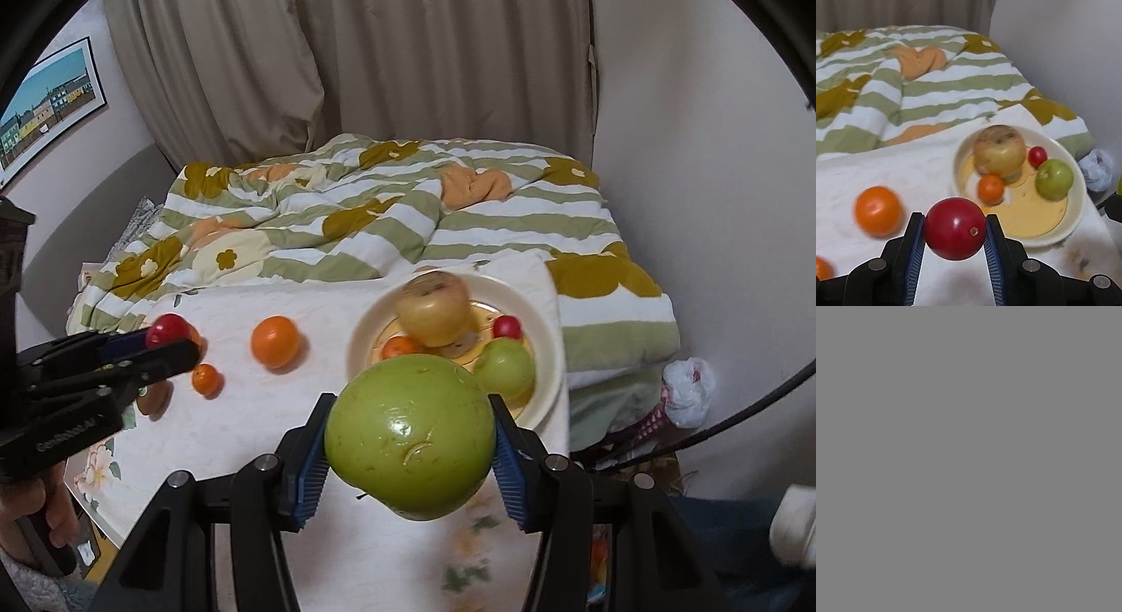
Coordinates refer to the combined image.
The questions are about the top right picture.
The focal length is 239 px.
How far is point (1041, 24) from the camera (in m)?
0.877
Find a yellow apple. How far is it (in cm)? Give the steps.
Location: (998, 153)
Edges: (973, 144), (1024, 159)
Span in the image = sqrt((1024 - 973)**2 + (159 - 144)**2) = 53 px
Physical span ~ 7.0 cm
Distance from the camera = focal length * physical span / span in the image = 239 * 7.0 / 53 = 31.6 cm
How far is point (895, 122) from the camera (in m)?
0.643
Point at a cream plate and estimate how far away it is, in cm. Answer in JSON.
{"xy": [1068, 220], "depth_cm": 28.5}
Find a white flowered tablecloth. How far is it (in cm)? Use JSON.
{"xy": [821, 228], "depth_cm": 25.6}
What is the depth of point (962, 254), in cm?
10.0
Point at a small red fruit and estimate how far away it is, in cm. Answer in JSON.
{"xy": [1037, 155], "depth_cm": 34.5}
